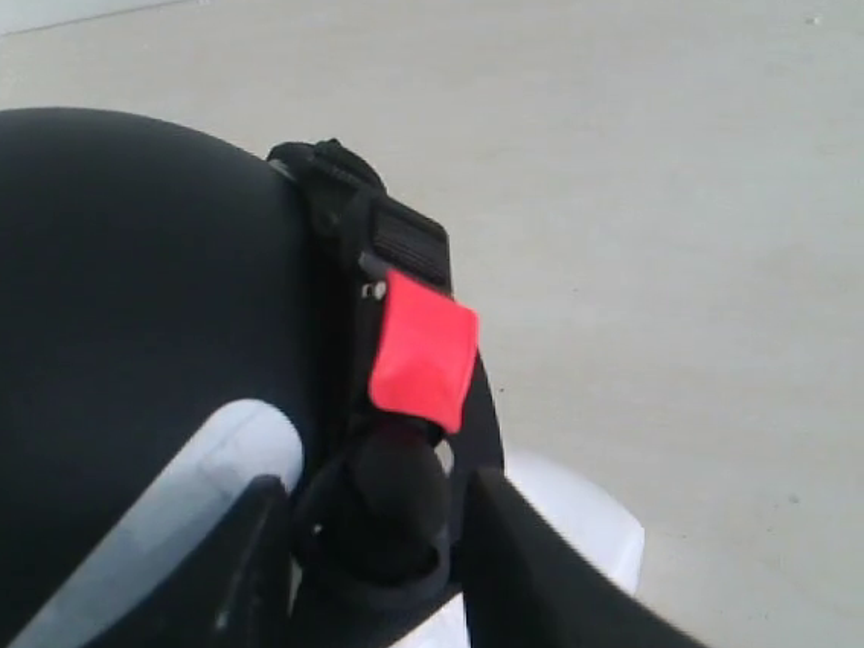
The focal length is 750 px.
Operator: depth of the red tag near (412, 386)
(in mm) A rough figure will do.
Robot: 129
Operator: In the end effector's frame, where vertically is the red tag near (412, 386) compared with the gripper's line of pointing, in mm? A rough figure will do. Use signs: + is up.
Robot: +19
Operator: By how much, and which way, is the red tag near (412, 386) off to the side of the gripper, in mm? A rough figure will do. Count right as positive.
Robot: +5
